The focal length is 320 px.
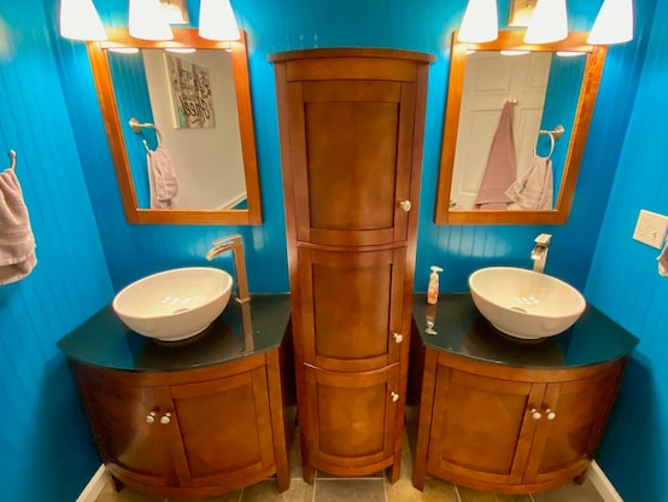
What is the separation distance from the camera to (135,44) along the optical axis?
1343 mm

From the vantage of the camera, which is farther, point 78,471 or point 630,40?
point 78,471

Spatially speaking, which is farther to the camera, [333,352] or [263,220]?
[263,220]

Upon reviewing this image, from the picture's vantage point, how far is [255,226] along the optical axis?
1.58m

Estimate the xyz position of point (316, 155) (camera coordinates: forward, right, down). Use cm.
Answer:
(102, -5, -30)

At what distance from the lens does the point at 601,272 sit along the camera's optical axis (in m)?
1.47

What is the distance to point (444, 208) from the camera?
4.84 ft

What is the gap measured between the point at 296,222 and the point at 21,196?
85 centimetres

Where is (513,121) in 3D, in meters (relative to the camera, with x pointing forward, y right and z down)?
(1.36, 0.79, -0.57)

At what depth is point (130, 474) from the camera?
4.72 feet

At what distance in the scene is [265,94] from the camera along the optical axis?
1.38m

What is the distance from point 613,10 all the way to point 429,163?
2.65 feet

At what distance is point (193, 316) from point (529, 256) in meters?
1.56

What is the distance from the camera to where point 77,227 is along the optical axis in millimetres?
1494

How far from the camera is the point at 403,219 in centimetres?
109

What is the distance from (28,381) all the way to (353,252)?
1261 millimetres

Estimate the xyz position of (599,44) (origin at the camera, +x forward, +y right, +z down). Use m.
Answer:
(1.13, 1.01, -0.78)

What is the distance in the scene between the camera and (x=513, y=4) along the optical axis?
1198mm

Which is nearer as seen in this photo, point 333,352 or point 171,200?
point 333,352

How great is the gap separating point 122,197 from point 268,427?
1.22 meters

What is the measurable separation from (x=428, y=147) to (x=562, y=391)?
1.11 meters
